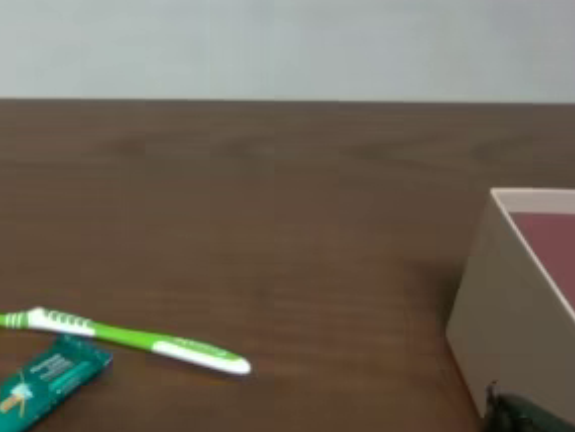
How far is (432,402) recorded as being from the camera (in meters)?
0.336

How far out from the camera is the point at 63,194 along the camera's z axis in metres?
0.452

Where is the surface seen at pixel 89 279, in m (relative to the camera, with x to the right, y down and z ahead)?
(-0.118, 0.038, 0.378)

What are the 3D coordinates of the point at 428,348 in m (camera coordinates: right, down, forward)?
(0.071, 0.069, 0.369)

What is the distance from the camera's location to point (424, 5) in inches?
23.48

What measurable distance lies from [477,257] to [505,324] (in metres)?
0.040

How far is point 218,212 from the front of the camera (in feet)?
1.495

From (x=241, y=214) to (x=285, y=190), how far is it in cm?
4.8

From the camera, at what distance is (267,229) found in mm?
445

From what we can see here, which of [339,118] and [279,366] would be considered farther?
[339,118]

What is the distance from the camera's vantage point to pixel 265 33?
58.9cm

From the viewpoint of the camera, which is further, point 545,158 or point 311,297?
point 545,158

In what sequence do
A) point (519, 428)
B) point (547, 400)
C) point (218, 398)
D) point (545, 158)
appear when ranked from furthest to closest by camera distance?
point (545, 158) > point (218, 398) > point (547, 400) > point (519, 428)

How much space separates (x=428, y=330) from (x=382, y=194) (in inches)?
5.56

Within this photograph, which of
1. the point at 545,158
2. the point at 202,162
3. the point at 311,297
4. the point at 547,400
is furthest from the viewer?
the point at 545,158

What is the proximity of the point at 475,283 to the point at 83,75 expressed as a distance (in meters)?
0.403

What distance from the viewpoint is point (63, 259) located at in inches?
15.41

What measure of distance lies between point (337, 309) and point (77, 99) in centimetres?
34.5

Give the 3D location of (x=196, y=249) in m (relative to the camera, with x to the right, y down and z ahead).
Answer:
(-0.059, 0.021, 0.416)

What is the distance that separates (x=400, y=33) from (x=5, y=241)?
39.0 cm

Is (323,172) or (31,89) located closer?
(323,172)

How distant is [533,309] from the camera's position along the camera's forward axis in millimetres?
282

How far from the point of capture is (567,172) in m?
0.557
